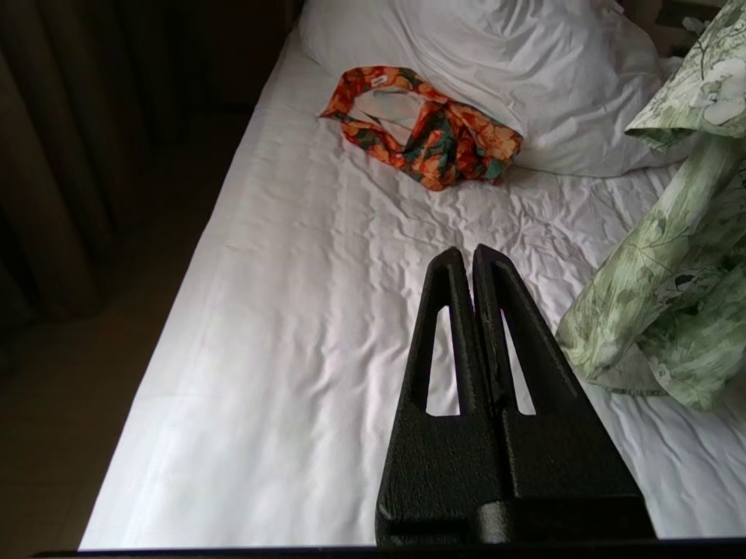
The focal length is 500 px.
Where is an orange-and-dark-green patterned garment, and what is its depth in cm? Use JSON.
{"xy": [425, 133], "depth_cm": 104.7}
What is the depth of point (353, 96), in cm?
116.4
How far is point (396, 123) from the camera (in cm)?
110.2
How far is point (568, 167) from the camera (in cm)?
116.2
